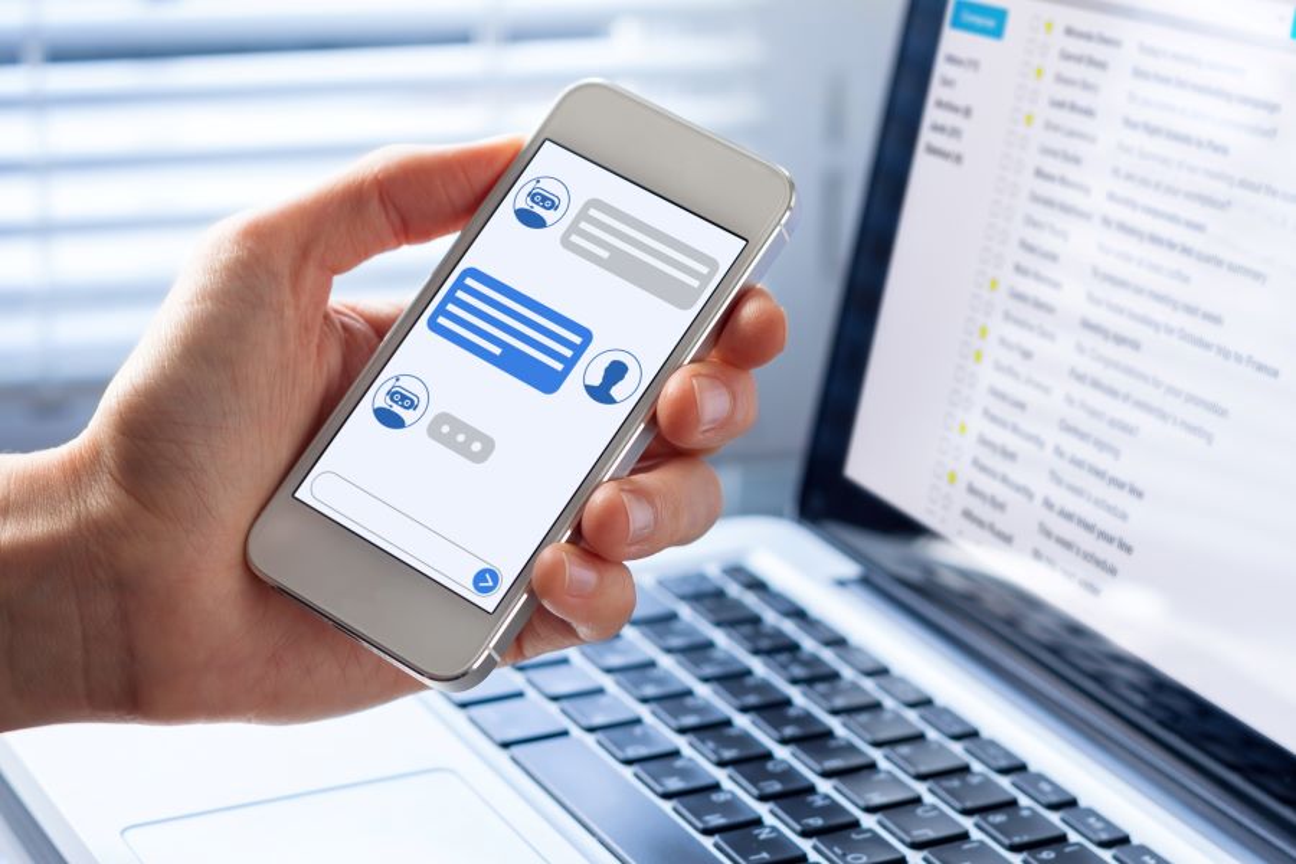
(1) Next: overall length of the laptop key at column 516, row 720.
A) 20 millimeters B) 33 millimeters
Solution: A) 20 millimeters
(2) the smartphone at column 520, row 380, width
A) 33 millimeters B) 55 millimeters C) 20 millimeters D) 12 millimeters
Solution: B) 55 millimeters
(3) Estimate the actual length of the smartphone at column 520, row 380.
A) 123 millimeters B) 236 millimeters C) 453 millimeters
Solution: A) 123 millimeters
(4) What is the depth value of the laptop key at column 516, row 720?
A) 503 millimeters B) 299 millimeters C) 1423 millimeters D) 846 millimeters
Solution: A) 503 millimeters
